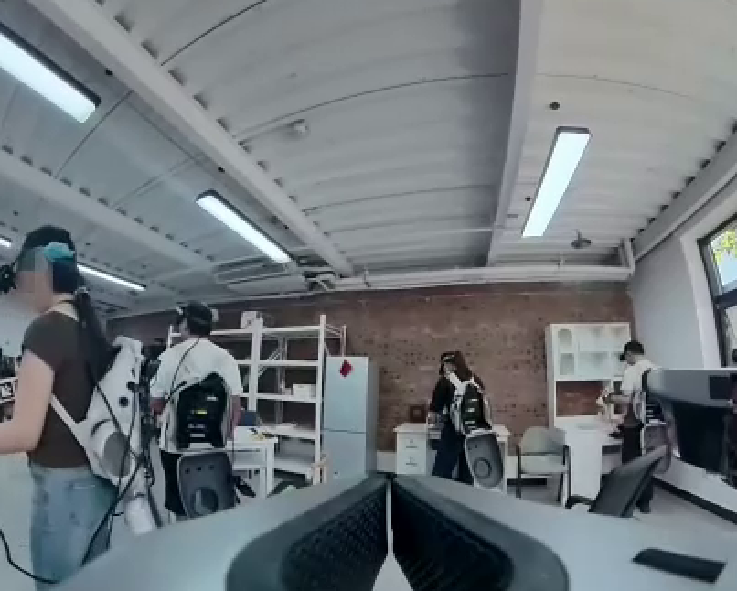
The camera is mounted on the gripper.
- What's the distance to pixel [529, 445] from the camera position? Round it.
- Close to 2.2 metres.
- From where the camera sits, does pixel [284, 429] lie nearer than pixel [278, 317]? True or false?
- True.
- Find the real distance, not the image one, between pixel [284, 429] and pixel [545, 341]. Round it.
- It's about 3.4 metres.
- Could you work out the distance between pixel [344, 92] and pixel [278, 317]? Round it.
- Close to 3.3 metres.
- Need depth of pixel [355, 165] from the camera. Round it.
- I'd estimate 2.2 metres.
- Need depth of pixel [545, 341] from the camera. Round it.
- 2.9 metres, roughly.
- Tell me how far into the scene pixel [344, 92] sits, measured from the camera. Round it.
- Depth: 1.6 metres.
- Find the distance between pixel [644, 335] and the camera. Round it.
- Depth: 2.4 metres.
